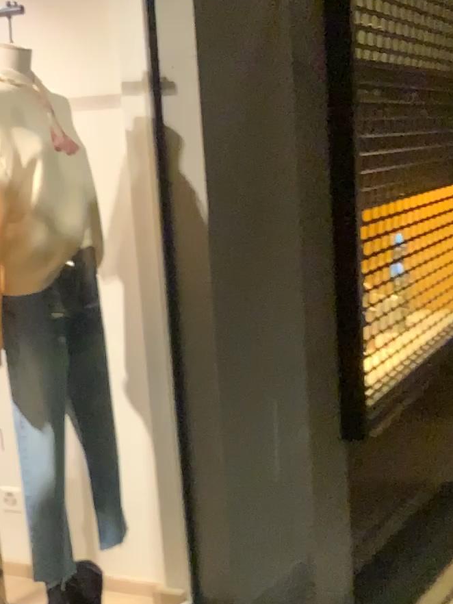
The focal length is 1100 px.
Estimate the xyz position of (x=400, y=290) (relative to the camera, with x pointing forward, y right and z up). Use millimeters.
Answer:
(4770, 742, 46)

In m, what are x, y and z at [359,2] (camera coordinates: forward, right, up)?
(4.18, 0.48, 1.08)

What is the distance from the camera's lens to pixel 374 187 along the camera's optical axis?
438 cm

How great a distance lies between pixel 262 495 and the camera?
3.41 metres

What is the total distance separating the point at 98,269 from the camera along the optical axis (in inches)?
127

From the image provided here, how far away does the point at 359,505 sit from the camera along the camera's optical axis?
4722 mm

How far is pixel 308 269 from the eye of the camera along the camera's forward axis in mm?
3794

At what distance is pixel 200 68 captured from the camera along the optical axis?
121 inches

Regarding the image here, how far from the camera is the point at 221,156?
3.22 m

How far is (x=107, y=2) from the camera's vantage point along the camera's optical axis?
10.4ft

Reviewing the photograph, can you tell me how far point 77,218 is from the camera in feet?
9.36

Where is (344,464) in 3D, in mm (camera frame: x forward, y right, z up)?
(4225, 455, -626)
